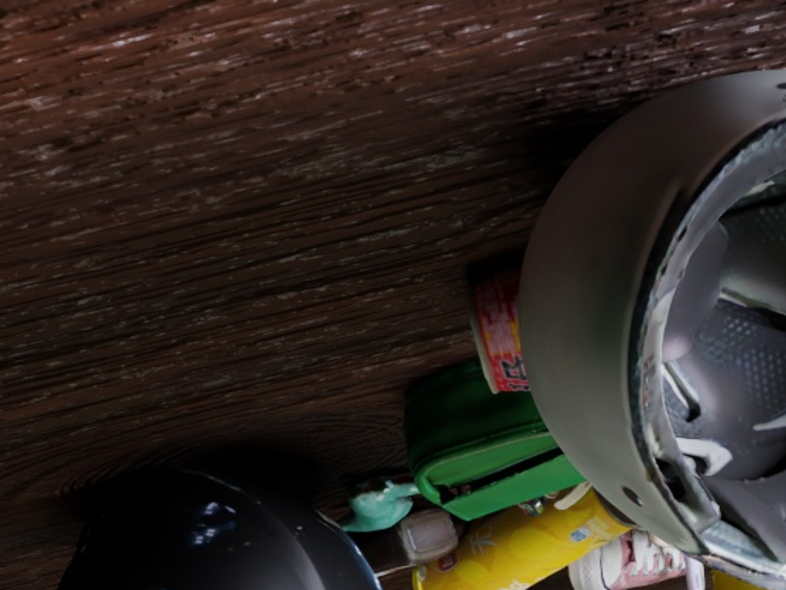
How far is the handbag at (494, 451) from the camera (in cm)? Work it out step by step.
Opposite edges: (407, 463), (540, 416)
Real size ≈ 9.1 cm
Size in pixels = √((540 − 407)² + (463 − 416)²) = 141 px
Focal length ≈ 1290 px
Distance from the camera = focal length × real size ÷ size in pixels = 1290 × 9.1 ÷ 141 = 83.3 cm
